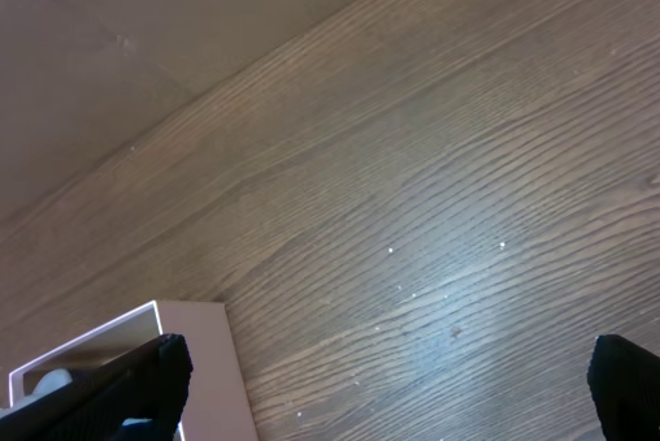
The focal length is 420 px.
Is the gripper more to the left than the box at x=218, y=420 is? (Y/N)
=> N
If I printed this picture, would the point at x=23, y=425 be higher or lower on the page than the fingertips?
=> lower
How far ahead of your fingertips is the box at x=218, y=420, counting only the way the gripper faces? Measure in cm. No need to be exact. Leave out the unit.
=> 20
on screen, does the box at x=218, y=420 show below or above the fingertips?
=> below
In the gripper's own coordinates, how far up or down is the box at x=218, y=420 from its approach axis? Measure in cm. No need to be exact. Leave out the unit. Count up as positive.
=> -28
